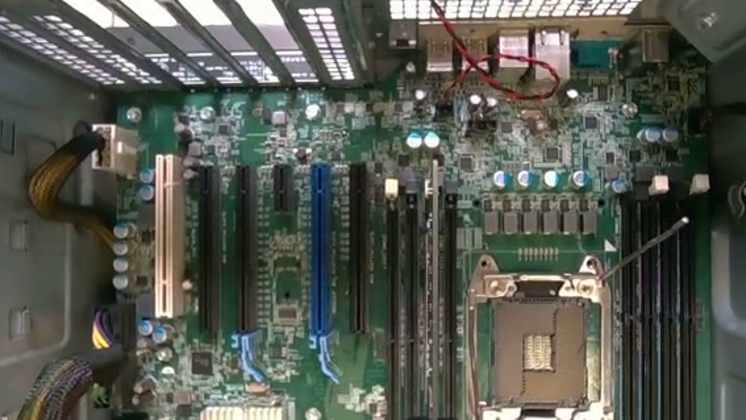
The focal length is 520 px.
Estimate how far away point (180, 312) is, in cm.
27.8
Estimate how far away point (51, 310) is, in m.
0.248
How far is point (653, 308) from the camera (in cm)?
27.1
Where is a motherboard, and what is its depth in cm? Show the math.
Position in the image: (348, 263)
Endpoints: (113, 282), (708, 282)
Span in pixels = 708 - 113 = 595 px
Physical span ≈ 31.7 cm
Distance from the camera = focal length × physical span / span in pixels = 520 × 31.7 / 595 = 27.7 cm
